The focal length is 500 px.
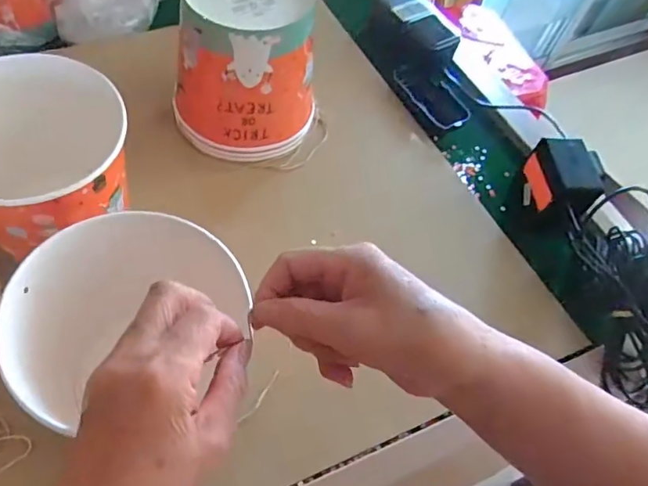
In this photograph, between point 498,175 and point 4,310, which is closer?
point 4,310

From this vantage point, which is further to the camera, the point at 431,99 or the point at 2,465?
the point at 431,99

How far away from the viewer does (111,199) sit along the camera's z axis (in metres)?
0.419

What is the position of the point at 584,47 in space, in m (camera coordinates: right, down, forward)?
(1.002, -0.751, 2.194)

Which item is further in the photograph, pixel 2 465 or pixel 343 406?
pixel 343 406

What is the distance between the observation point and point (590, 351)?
50.3 centimetres

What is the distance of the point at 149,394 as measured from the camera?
0.701ft

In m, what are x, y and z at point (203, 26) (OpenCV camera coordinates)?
(-0.112, -0.195, 0.468)

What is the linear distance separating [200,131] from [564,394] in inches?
17.15

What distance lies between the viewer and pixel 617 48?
232.6 centimetres

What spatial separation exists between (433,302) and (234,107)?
1.112ft

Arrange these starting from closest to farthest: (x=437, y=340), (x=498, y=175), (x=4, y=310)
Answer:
(x=437, y=340) < (x=4, y=310) < (x=498, y=175)

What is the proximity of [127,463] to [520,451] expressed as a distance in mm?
226

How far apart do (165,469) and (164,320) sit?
73 mm

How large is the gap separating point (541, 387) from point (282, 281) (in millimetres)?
149

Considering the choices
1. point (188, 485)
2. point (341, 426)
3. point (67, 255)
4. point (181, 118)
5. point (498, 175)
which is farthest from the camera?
point (498, 175)

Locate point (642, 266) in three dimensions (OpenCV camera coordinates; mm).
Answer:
(296, 26, 513)

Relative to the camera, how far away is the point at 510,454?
12.03 inches

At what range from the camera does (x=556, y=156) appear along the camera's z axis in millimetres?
564

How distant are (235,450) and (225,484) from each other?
0.033m

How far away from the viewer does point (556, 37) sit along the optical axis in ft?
6.716

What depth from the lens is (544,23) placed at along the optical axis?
1.957m

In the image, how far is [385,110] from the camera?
0.675 meters
